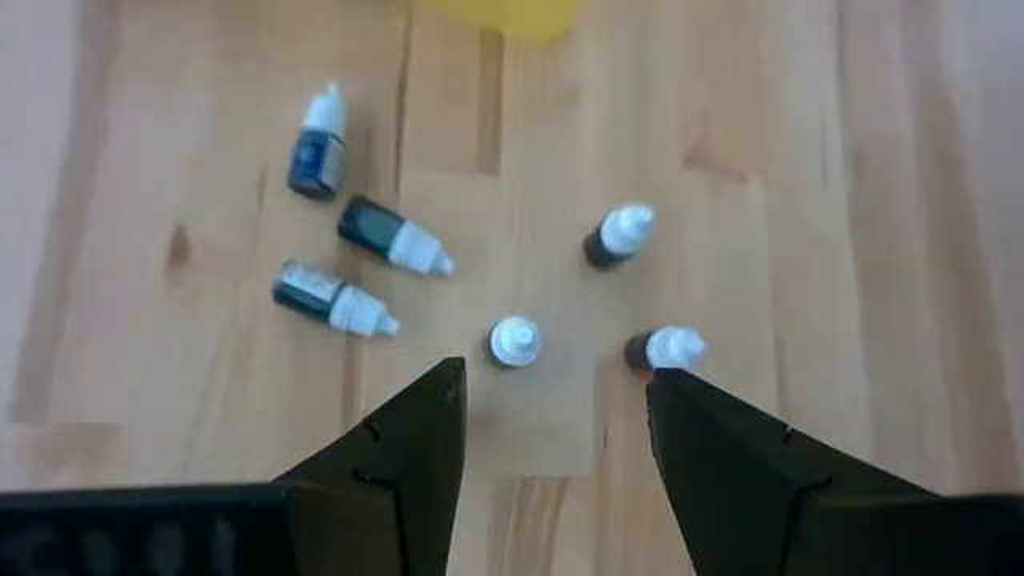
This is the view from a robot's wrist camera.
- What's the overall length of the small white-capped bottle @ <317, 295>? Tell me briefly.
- Approximately 1.9 inches.
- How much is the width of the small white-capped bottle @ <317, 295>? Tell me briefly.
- roughly 0.7 inches
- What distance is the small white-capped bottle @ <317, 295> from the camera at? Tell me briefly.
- Depth: 7.6 inches.
